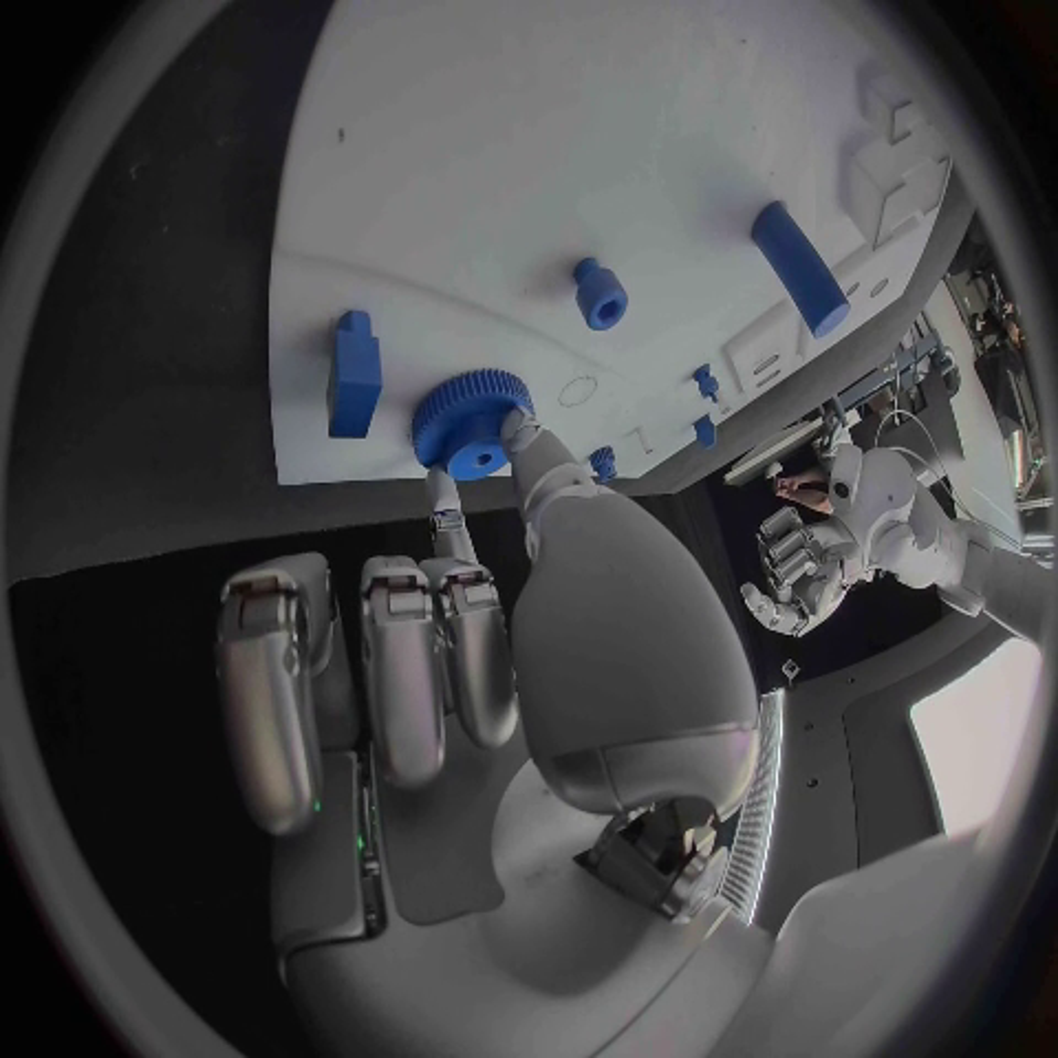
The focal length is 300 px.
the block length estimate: 3.1 cm
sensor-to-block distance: 6.5 cm
